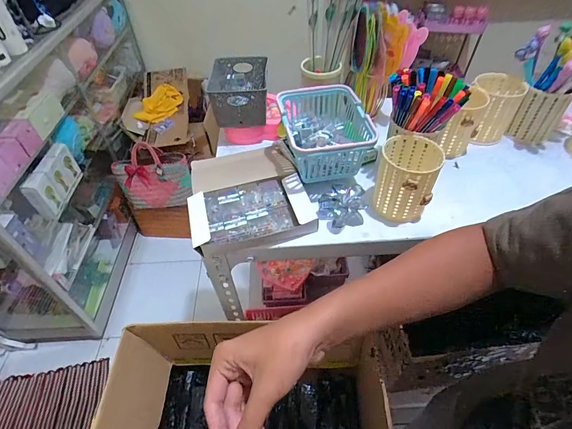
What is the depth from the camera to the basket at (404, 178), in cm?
50.3
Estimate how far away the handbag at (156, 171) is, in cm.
159.6
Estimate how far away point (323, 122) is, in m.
0.502
